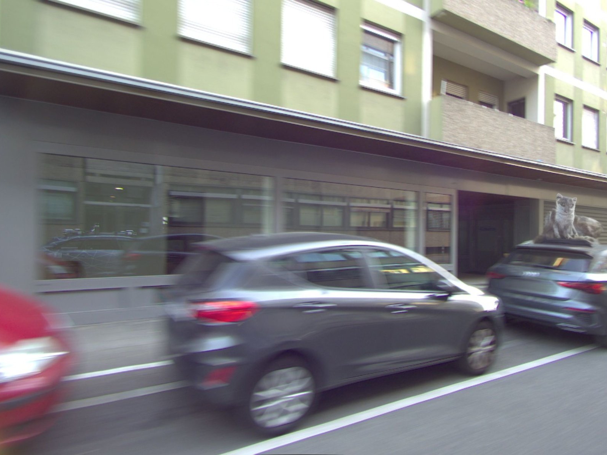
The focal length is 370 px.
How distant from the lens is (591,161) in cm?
1361

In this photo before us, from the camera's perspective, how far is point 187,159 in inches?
238

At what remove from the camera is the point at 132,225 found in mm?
10449

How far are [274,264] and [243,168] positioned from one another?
3868 mm

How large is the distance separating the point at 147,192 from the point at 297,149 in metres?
5.54

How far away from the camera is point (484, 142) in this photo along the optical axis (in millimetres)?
9540

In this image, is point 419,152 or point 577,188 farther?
point 577,188

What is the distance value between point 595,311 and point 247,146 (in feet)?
18.6

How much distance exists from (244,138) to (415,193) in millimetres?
4360

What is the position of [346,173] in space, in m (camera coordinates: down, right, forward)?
(-1.07, 0.90, 7.78)

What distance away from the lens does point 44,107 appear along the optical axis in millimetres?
5118

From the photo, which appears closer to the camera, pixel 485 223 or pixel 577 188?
pixel 577 188

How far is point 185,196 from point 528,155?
42.7 ft

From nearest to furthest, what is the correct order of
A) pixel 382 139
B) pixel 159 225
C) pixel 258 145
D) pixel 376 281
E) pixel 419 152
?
1. pixel 376 281
2. pixel 258 145
3. pixel 382 139
4. pixel 419 152
5. pixel 159 225

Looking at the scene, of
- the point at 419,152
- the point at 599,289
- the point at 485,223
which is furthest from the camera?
the point at 485,223

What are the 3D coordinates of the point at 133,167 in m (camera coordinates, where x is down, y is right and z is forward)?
(-1.62, -4.77, 10.48)

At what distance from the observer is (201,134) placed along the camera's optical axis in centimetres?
622

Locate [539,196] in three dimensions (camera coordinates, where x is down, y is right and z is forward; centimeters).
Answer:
(-93, 748, 1189)

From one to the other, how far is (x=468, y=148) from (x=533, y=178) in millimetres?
4871

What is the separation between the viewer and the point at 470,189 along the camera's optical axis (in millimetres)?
10636

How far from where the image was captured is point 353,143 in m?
7.64

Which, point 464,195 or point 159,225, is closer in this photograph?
point 159,225

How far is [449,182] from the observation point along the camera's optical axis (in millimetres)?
9459
